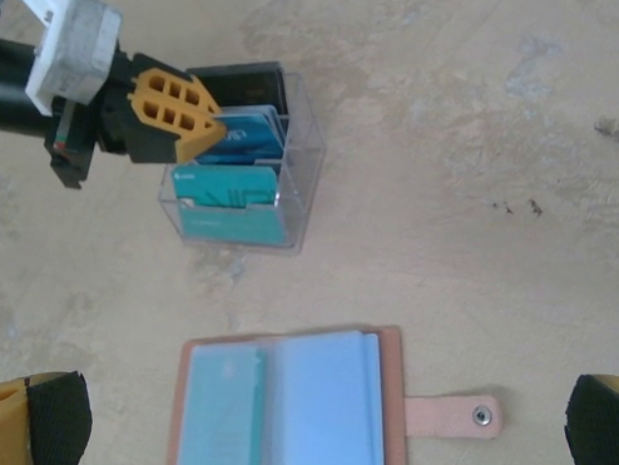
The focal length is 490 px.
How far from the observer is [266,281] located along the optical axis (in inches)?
14.45

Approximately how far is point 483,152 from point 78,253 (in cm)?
35.6

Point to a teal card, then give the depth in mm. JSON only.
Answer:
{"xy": [218, 424], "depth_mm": 326}

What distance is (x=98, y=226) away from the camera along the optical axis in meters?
0.455

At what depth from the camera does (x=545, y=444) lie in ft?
0.860

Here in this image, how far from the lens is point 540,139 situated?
332 mm

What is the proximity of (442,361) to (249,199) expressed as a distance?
171 millimetres

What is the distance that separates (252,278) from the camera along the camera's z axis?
0.372 metres

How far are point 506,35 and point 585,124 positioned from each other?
10.1 cm

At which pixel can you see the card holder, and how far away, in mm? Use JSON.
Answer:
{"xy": [288, 424], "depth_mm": 307}

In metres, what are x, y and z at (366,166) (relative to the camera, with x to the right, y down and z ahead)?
(0.044, -0.051, 0.375)

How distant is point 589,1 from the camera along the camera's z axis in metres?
0.362

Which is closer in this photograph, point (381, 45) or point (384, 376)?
point (384, 376)

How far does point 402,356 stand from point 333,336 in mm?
45

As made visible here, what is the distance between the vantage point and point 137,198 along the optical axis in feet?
1.480

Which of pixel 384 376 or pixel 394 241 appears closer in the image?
pixel 384 376

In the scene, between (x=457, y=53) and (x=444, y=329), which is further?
(x=457, y=53)

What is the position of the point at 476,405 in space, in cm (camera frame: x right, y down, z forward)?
(9.4, 9.7, 27.8)

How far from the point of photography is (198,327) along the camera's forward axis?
0.372 meters
